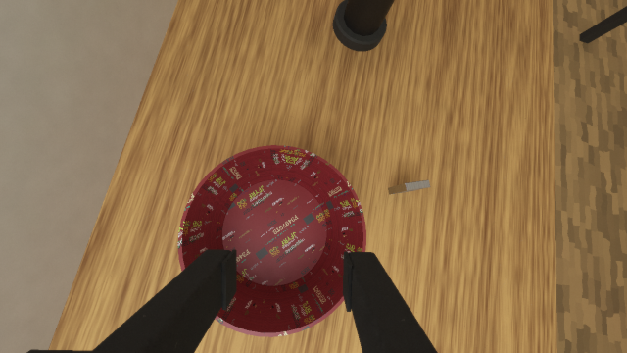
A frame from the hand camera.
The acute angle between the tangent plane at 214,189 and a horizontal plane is 82°.
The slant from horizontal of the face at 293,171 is 76°.
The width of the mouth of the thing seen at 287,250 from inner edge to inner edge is 177 millimeters.
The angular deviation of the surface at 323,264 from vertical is 17°.
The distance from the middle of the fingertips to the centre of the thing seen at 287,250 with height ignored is 11 millimeters.
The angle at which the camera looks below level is 76°.
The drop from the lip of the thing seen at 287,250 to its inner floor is 95 millimeters.
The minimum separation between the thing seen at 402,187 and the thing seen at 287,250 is 92 millimeters.
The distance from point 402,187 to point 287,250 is 179 millimeters.
